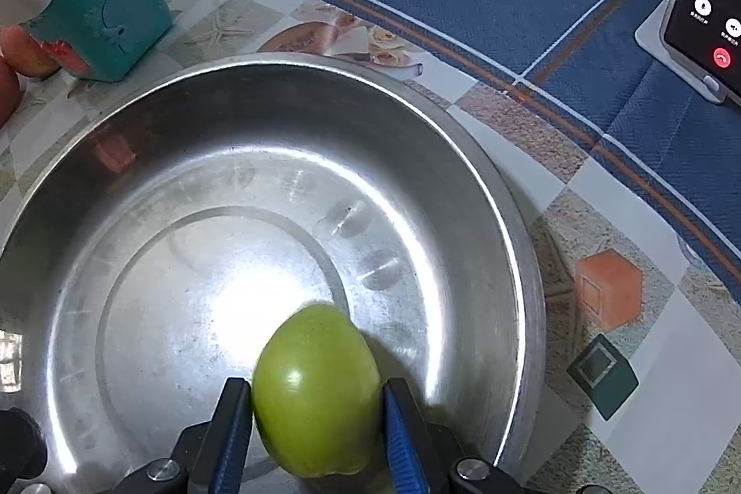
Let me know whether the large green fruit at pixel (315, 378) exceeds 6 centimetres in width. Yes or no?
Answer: No
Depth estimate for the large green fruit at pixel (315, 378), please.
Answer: Around 10.7 centimetres.
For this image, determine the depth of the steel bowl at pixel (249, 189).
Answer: It's about 18.3 centimetres away.
